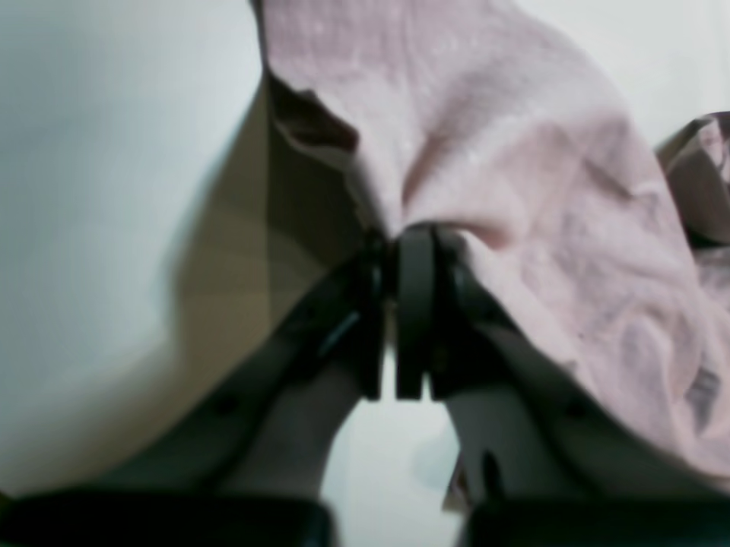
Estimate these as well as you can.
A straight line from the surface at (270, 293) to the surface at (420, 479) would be 10.7cm long.
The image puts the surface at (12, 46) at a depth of 13.2cm.
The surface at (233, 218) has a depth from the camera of 15.5cm.
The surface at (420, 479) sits 18.3cm from the camera.
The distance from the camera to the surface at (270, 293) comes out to 15.9cm.
